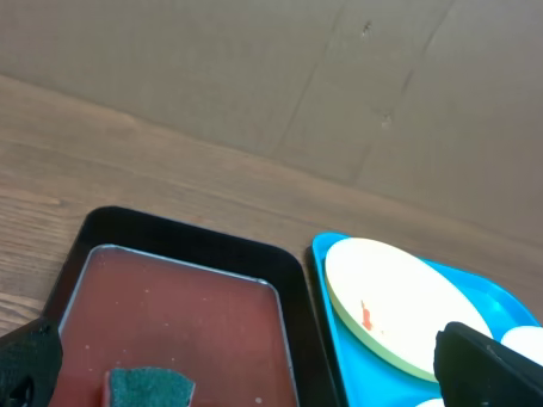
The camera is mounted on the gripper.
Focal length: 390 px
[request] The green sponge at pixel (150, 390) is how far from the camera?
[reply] 206 mm.
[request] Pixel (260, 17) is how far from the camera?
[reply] 531 mm.
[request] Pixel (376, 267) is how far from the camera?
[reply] 459 mm.
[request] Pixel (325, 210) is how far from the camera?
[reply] 558 mm.
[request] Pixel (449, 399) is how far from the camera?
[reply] 93 mm.
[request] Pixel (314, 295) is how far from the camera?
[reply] 389 mm.
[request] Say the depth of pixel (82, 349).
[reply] 242 mm.
